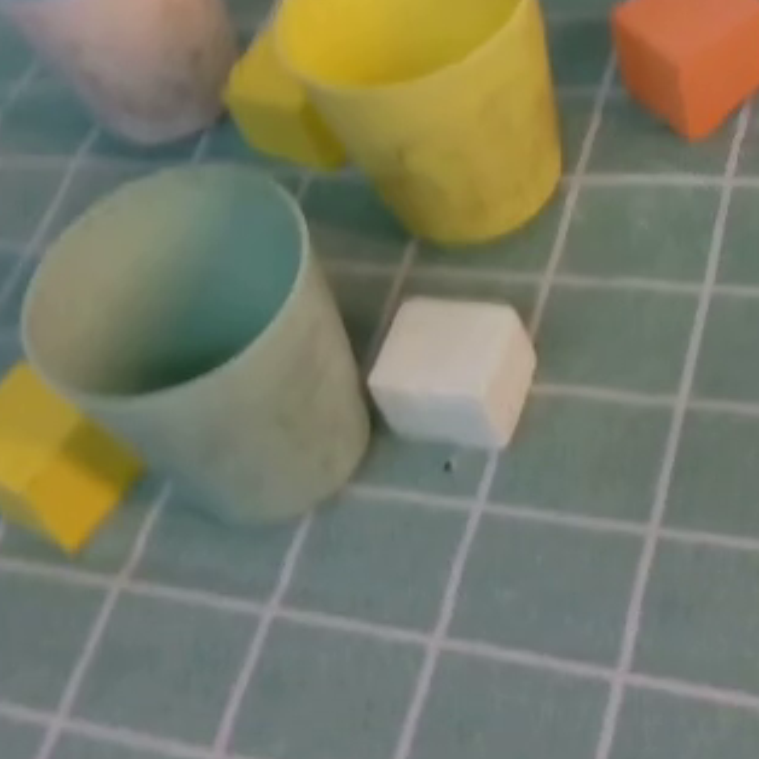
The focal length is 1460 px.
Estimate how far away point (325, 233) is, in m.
0.48
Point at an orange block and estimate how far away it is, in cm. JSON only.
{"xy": [694, 39], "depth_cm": 44.0}
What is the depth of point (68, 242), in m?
0.39
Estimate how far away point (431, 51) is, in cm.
46.8
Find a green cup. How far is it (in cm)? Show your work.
Pixel: (182, 320)
Edges: (79, 215), (364, 447)
Span in pixels = sqrt((364 - 79)^2 + (447 - 215)^2) = 367 px
Actual span ≈ 10.2 cm
Depth = focal length * actual span / span in pixels = 1460 * 10.2 / 367 = 40.6 cm
